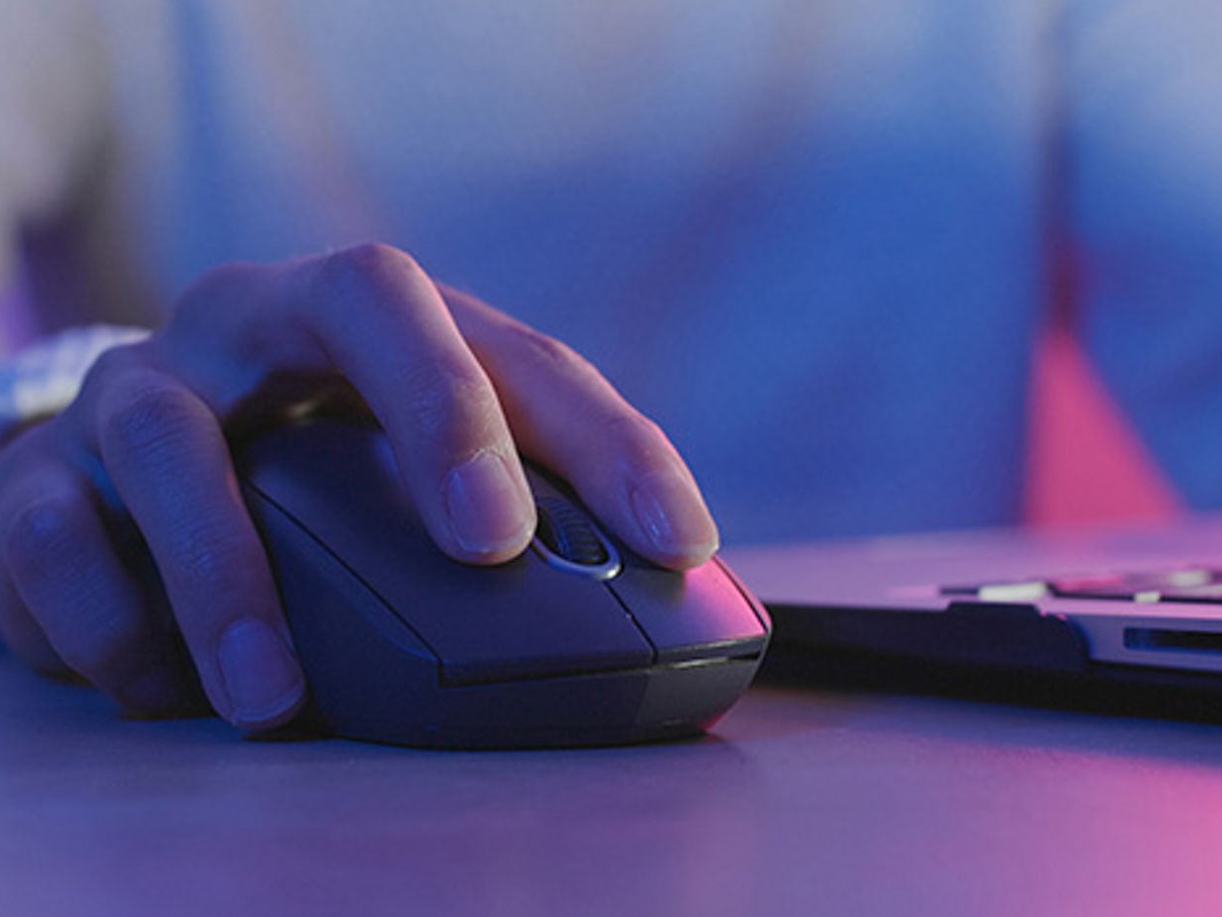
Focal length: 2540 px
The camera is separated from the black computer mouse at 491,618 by 36cm.
